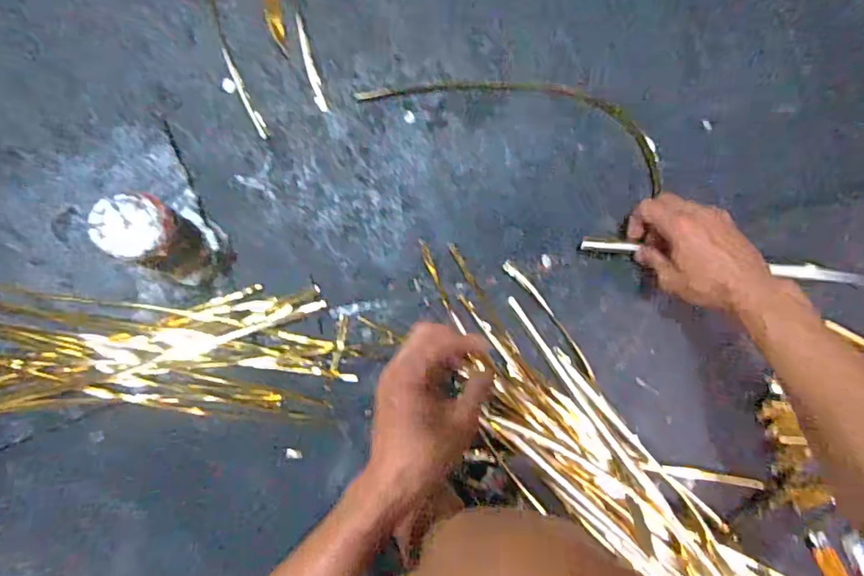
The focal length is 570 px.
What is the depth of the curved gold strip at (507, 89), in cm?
59.7
